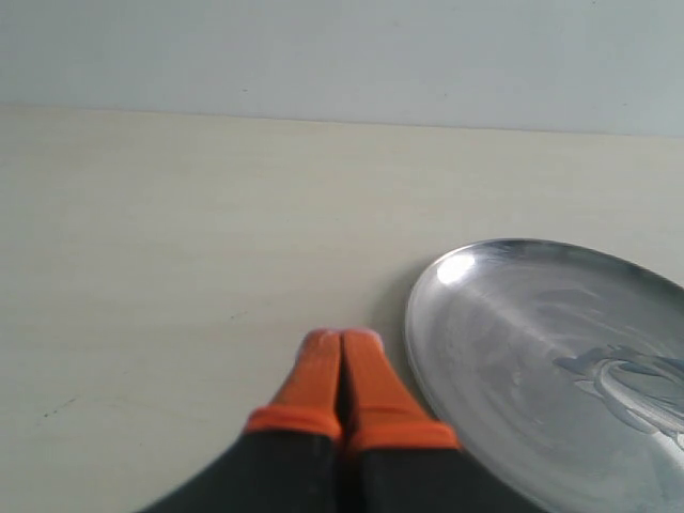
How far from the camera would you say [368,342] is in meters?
0.109

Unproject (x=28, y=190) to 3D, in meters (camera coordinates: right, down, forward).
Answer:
(-0.277, -0.037, 0.473)

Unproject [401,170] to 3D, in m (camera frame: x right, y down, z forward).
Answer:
(0.067, -0.068, 0.574)

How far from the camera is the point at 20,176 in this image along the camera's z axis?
49.0cm

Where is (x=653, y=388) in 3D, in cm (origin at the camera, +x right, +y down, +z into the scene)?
(20.7, 10.3, 35.2)

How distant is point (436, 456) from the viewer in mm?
72

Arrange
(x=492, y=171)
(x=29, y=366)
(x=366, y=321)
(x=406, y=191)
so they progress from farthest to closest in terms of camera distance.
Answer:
(x=492, y=171) > (x=406, y=191) > (x=366, y=321) > (x=29, y=366)

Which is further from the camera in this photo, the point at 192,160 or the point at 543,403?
the point at 192,160

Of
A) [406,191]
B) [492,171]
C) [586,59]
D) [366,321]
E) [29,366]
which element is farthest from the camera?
[586,59]

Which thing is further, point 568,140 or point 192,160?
point 568,140

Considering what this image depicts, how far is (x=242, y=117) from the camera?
0.648 m

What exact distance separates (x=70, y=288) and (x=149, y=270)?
0.053 m

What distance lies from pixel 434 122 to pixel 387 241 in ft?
0.903

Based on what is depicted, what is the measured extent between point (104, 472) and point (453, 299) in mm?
253

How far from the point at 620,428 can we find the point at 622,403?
21 mm

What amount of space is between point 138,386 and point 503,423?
21.7 cm

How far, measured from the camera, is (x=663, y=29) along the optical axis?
2.080ft

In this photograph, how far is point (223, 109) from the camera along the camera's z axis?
0.640 m

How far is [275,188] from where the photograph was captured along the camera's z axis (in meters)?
0.516

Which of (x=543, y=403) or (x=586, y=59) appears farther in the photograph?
(x=586, y=59)

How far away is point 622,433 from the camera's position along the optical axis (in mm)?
319

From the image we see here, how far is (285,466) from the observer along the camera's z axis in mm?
67

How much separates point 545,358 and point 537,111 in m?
0.417
